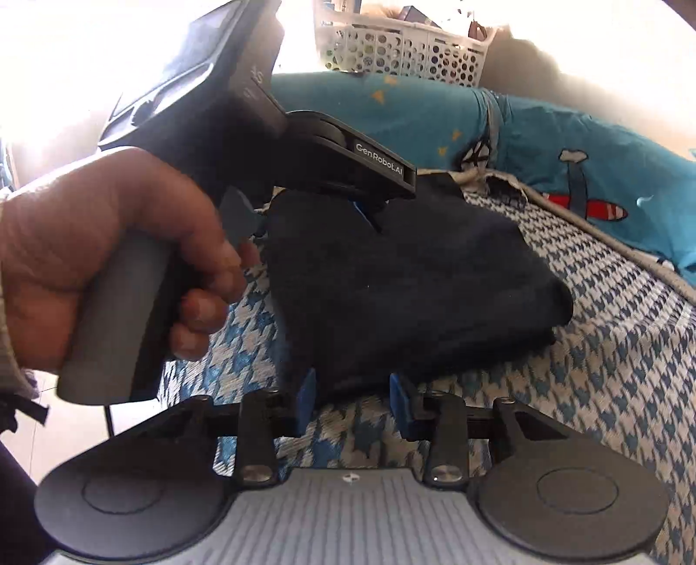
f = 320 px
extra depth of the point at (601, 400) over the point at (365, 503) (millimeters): 108
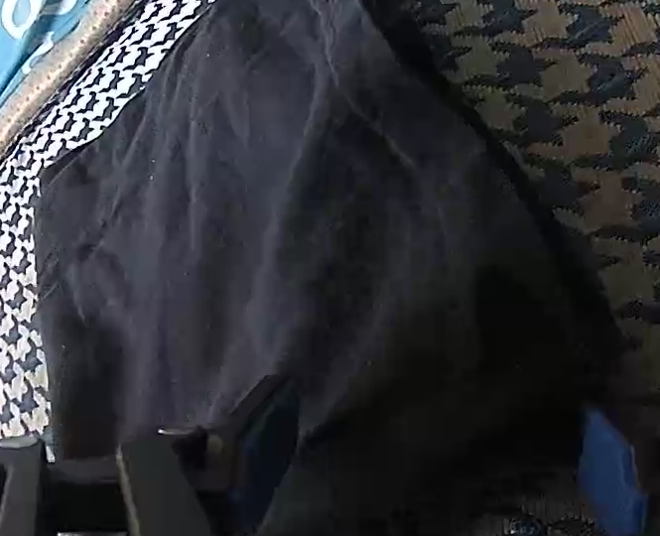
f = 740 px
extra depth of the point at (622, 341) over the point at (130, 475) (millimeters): 69
